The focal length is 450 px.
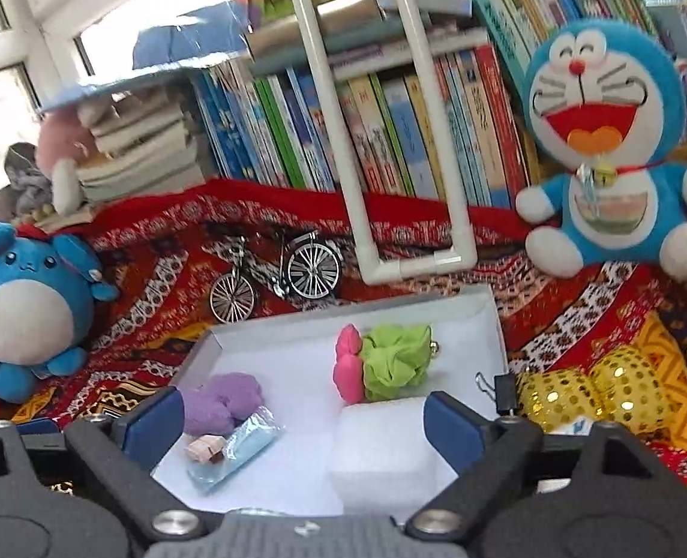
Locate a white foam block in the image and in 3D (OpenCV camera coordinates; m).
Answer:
(383, 456), at (0.025, 0.105, 0.250)

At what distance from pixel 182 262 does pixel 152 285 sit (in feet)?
0.24

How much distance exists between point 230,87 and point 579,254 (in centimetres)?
41.8

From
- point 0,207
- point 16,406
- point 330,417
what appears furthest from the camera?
point 0,207

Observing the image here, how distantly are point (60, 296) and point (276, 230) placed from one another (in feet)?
1.02

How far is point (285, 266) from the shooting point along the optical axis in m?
0.53

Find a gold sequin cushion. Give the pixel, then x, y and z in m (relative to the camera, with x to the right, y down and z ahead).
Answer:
(608,390), at (0.175, 0.072, 0.251)

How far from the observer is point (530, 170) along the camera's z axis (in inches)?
18.30

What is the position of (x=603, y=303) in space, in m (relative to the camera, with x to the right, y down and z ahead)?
(0.244, 0.021, 0.367)

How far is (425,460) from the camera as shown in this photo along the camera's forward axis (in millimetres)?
242

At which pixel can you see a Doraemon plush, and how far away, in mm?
(608, 150), 338 mm

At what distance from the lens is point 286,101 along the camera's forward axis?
49.4cm

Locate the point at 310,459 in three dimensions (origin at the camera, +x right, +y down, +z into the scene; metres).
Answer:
(-0.024, 0.137, 0.320)

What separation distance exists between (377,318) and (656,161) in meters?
0.31

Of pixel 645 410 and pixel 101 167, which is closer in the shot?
pixel 645 410

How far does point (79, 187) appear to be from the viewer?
0.53 meters

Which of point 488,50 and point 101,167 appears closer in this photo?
point 488,50

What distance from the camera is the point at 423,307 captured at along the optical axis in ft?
1.36

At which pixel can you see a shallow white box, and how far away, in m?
(434,305), 0.411 m

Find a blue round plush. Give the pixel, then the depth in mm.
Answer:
[20,312], 477 mm

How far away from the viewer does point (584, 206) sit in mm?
383

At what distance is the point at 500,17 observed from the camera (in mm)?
422

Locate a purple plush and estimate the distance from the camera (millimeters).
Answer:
(227, 399), 364 millimeters
